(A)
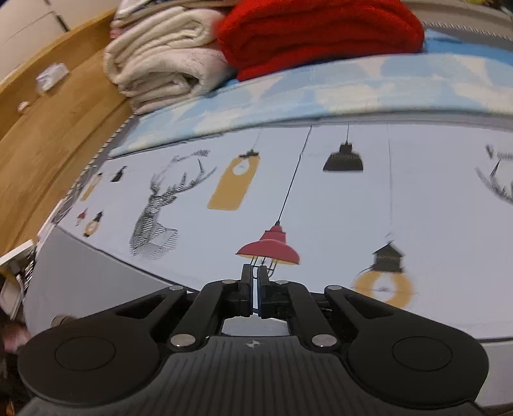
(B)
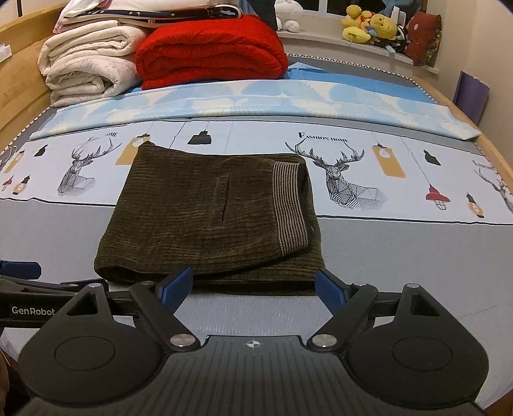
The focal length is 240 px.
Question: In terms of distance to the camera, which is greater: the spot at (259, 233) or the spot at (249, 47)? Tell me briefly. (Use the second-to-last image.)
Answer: I'd go with the spot at (249, 47).

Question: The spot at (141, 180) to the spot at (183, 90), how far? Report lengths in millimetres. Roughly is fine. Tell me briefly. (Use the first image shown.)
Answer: I get 403 millimetres.

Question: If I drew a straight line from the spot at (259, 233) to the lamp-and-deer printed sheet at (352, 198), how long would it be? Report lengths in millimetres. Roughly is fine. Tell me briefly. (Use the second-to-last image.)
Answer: 123 millimetres

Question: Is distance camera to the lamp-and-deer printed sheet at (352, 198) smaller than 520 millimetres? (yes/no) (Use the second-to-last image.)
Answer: yes

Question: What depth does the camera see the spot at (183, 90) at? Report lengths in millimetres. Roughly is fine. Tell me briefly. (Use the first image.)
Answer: Its depth is about 731 millimetres.

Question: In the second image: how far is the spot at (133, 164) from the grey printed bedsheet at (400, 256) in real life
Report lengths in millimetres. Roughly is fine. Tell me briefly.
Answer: That's roughly 483 millimetres.

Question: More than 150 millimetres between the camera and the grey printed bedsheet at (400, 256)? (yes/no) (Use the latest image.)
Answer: yes

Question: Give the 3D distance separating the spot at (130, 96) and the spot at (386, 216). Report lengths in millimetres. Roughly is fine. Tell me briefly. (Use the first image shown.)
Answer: Somewhere around 1077 millimetres.

